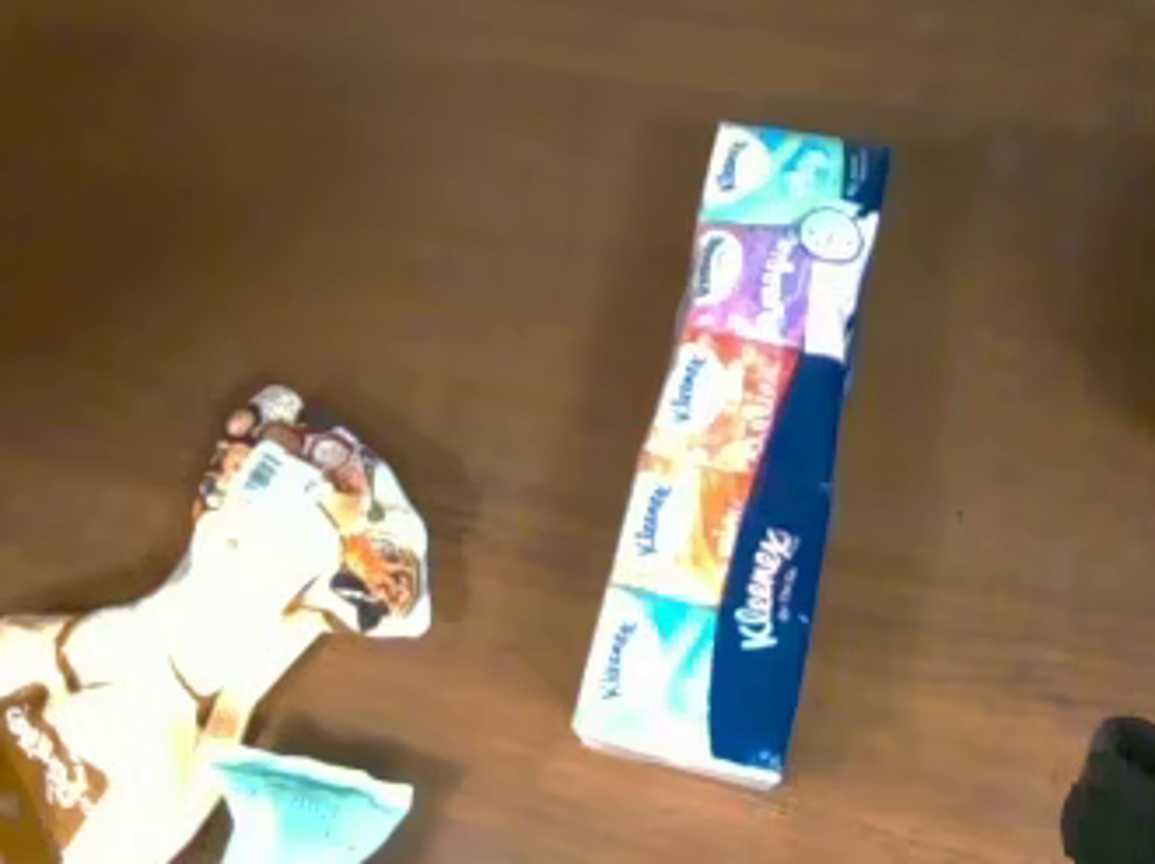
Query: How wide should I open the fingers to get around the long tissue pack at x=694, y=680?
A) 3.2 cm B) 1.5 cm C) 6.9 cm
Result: C) 6.9 cm
